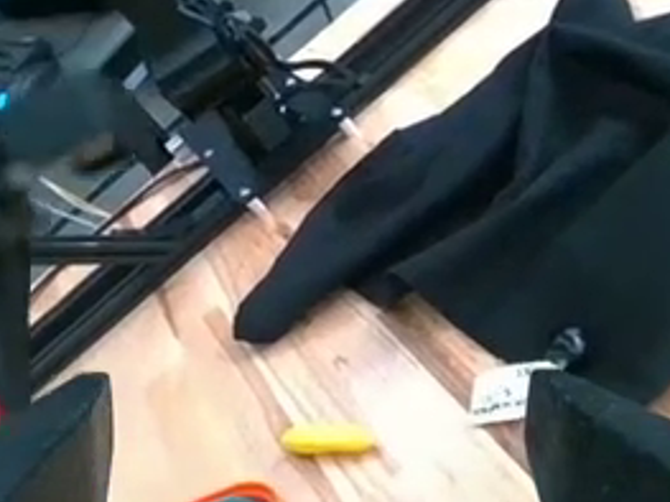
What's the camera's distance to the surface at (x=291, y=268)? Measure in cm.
Estimated at 61.9 centimetres.
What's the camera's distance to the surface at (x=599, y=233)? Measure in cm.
Estimated at 49.8 centimetres.
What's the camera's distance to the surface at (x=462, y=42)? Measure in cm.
Estimated at 74.7 centimetres.
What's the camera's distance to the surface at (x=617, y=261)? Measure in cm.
Estimated at 48.0 centimetres.
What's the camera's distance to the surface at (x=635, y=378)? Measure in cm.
Estimated at 43.0 centimetres.
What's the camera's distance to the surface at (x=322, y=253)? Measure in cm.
Estimated at 60.9 centimetres.
